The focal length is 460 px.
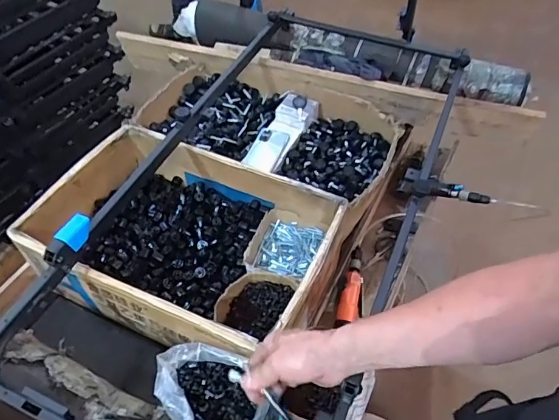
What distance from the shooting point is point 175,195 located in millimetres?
1042

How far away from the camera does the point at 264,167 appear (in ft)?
3.859

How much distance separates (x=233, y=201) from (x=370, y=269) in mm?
342

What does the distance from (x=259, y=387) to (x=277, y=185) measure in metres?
0.448

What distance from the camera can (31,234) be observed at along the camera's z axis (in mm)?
820

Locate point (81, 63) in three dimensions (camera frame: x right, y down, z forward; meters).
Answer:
(-0.883, -0.652, 2.079)

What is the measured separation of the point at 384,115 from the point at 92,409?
0.866 m

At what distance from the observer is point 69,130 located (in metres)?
2.157

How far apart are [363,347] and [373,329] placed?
2.5cm

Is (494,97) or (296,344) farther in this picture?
(494,97)

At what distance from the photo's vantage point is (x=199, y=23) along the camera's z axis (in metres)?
1.400

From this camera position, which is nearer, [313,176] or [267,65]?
[313,176]

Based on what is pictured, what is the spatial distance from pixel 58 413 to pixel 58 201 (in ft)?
1.477

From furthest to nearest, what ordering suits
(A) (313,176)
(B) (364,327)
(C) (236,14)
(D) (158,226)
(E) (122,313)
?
(C) (236,14) → (A) (313,176) → (D) (158,226) → (E) (122,313) → (B) (364,327)

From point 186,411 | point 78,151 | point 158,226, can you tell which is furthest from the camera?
point 78,151

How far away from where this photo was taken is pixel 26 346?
0.682 m

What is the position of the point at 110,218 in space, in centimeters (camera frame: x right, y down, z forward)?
(-36.8, 1.8, 100.5)

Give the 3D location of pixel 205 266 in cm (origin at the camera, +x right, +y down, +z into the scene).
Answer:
(-15.0, 11.4, 92.2)

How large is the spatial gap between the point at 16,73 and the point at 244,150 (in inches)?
63.51

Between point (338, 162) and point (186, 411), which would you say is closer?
point (186, 411)

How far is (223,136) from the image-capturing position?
1196mm

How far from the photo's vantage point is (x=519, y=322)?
0.455m

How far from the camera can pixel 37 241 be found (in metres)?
0.804
